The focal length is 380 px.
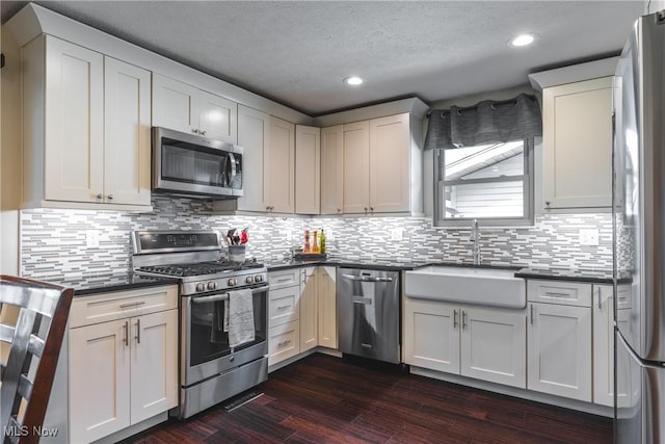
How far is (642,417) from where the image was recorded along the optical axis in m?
1.20

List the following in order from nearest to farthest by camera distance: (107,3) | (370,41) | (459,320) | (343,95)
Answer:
(107,3), (370,41), (459,320), (343,95)

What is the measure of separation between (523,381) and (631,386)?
5.06 feet

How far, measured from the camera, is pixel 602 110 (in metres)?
2.68

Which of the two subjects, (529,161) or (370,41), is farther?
(529,161)

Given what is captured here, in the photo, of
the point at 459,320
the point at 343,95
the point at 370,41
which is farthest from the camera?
the point at 343,95

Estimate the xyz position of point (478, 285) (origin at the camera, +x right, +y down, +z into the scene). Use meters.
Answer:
(1.09, 0.47, 2.83)

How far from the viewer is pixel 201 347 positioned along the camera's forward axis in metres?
2.54

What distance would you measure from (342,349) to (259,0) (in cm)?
284

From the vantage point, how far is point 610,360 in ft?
8.00

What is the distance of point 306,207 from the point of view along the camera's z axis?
154 inches

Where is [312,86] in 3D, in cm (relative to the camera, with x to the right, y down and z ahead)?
(-18, -118, 332)

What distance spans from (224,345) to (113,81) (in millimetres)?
1884

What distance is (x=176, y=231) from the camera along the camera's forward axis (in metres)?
2.99

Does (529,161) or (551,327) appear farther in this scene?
(529,161)

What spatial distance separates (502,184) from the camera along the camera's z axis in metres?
3.43

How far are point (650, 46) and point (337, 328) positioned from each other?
301cm

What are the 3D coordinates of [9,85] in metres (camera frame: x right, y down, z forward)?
(-1.85, -0.78, 2.18)

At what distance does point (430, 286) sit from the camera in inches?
120

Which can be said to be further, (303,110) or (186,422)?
(303,110)

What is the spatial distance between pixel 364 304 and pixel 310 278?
22.8 inches

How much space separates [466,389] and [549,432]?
2.23 feet

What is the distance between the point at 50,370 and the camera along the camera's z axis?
0.82 m
